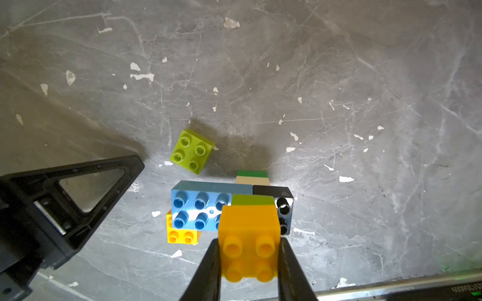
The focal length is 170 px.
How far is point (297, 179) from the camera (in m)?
0.191
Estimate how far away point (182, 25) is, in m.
0.163
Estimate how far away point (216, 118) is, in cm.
17.8
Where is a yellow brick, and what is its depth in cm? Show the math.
Position in the image: (248, 232)
Edge pixels: (219, 243), (279, 243)
Span in pixels = 279 - 219 = 60 px
Actual span ≈ 3.1 cm
Depth = focal length × actual span / span in pixels = 170 × 3.1 / 60 = 8.8 cm
